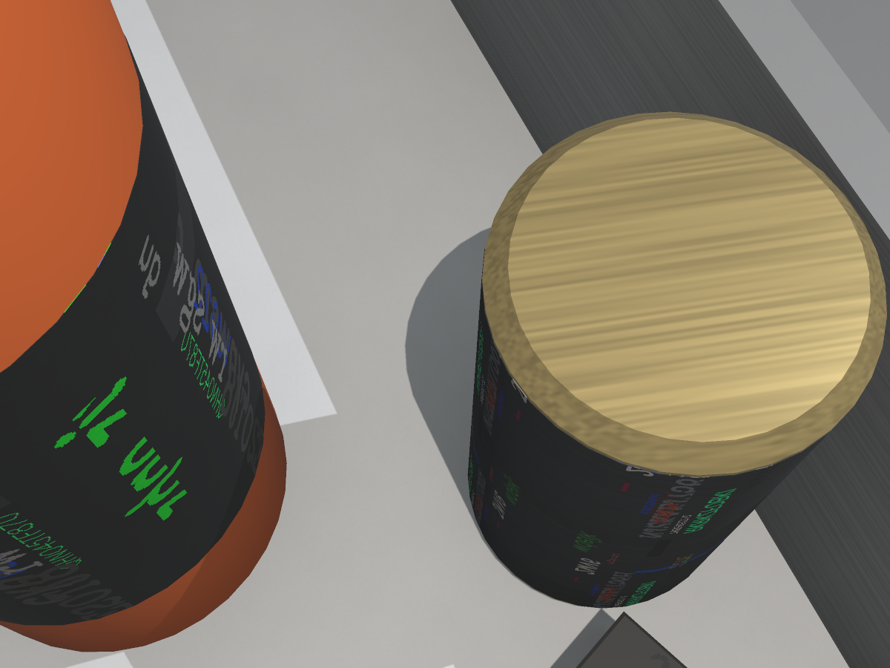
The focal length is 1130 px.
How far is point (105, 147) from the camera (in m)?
0.139
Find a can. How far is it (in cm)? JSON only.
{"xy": [659, 348], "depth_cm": 17.7}
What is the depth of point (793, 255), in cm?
18.3
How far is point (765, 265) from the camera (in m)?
0.182
